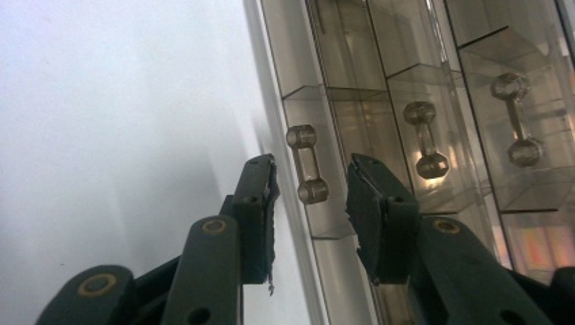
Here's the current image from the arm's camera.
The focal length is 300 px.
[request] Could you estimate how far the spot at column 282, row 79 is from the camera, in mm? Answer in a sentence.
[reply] Its depth is about 155 millimetres.
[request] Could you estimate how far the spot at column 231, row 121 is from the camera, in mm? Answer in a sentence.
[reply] Its depth is about 137 millimetres.
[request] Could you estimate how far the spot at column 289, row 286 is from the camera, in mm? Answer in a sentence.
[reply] Its depth is about 139 millimetres.
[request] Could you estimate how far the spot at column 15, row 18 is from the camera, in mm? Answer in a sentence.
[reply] Its depth is about 95 millimetres.
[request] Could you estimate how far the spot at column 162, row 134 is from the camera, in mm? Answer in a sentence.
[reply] Its depth is about 117 millimetres.
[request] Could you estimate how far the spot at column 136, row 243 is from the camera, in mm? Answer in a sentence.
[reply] Its depth is about 105 millimetres.
